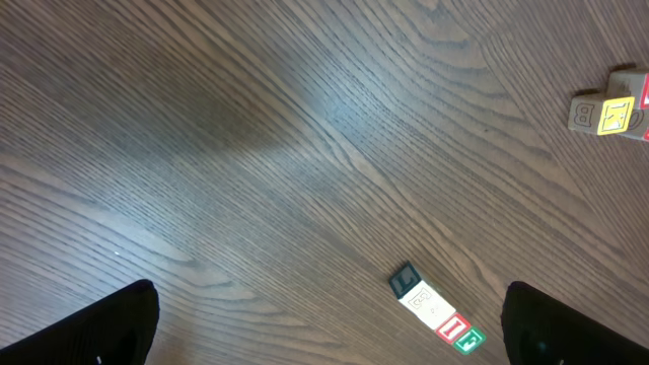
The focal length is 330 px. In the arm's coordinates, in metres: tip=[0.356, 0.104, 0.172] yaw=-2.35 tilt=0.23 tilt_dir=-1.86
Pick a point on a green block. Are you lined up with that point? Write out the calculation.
Green block: at (474, 338)
Spot straight below the gripper: (279, 149)
Gap right in the picture ≈ 0.189 m
Gap up in the picture ≈ -0.201 m
Picture right, in the arm's axes = (cos(yaw), sin(yaw)) = (cos(-2.35), sin(-2.35)) = (-0.703, -0.711)
Picture up, in the arm's axes = (-sin(yaw), cos(yaw)) = (0.711, -0.703)
Move = gap right · picture right + gap up · picture up = 0.189 · (-0.703, -0.711) + (-0.201) · (0.711, -0.703) = (-0.276, 0.007) m
Goal = tip + move = (0.356, 0.104) + (-0.276, 0.007) = (0.080, 0.111) m
Distance to move = √((-0.276)² + 0.007²) = 0.276 m
Lined up (within 0.02 m)? 0.276 ≥ 0.02, so no
